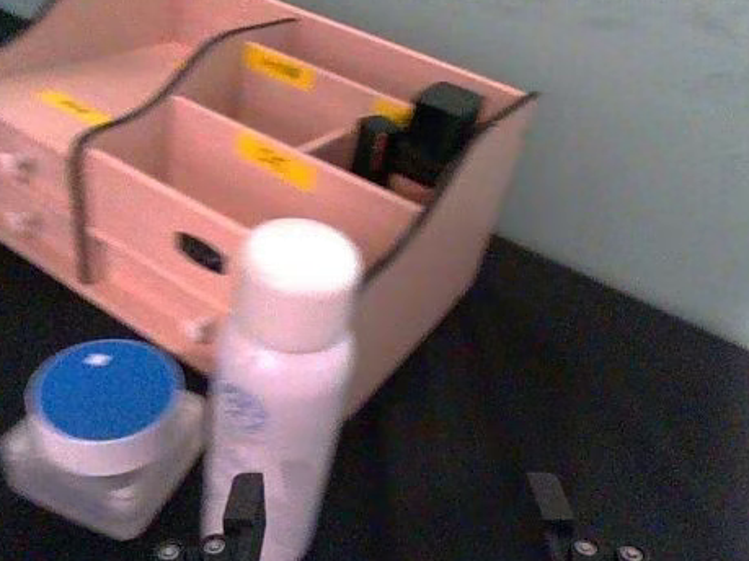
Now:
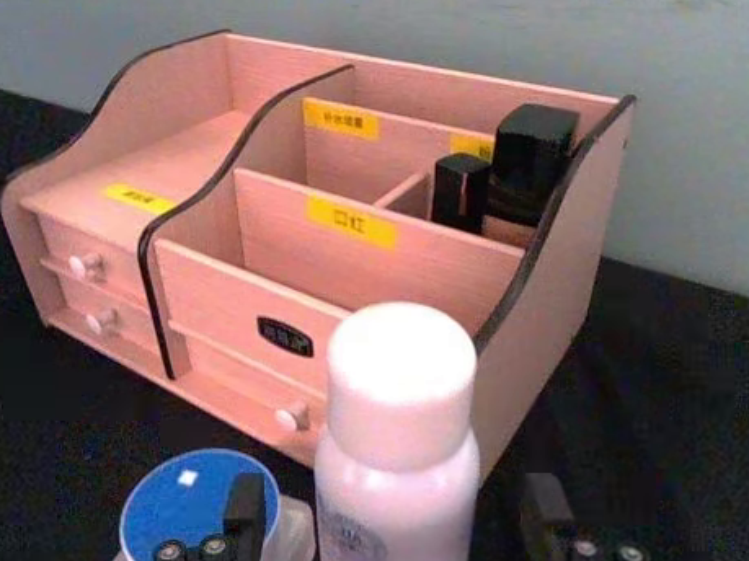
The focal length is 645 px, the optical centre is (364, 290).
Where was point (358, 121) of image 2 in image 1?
[293, 71]
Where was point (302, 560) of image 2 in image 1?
[192, 449]
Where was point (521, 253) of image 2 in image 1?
[419, 209]
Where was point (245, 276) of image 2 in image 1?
[171, 193]
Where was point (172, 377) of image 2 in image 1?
[86, 281]
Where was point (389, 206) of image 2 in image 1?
[310, 152]
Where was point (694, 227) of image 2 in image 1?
[577, 220]
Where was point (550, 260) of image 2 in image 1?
[444, 221]
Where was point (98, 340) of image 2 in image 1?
[15, 238]
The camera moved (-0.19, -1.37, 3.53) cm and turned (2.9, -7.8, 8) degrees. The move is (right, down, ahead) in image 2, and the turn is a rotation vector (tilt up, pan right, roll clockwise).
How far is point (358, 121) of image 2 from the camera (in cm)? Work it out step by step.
In image 1: (293, 71)
Lens distortion: small
With the camera's turn undone = (293, 71) rotated by (-2.9, 7.8, -8) degrees = (354, 114)
Parallax in y = 114 - 121 = -7 px, too small to triangulate
Estimated depth ≈ 34.3 cm
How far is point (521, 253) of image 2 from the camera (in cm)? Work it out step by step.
In image 1: (419, 209)
Lens distortion: small
With the camera's turn undone = (419, 209) rotated by (-2.9, 7.8, -8) degrees = (498, 228)
Parallax in y = 228 - 253 = -25 px
Pixels from centre = 228 - 290 = -62 px
Depth = (focal length * move down - pixels from centre * move ahead) / parallax = (645 * (-1.37) - (-62) * 3.53) / (-25) = (-883.65 - (-218.86)) / (-25) = -664.79 / (-25) = 26.6 cm
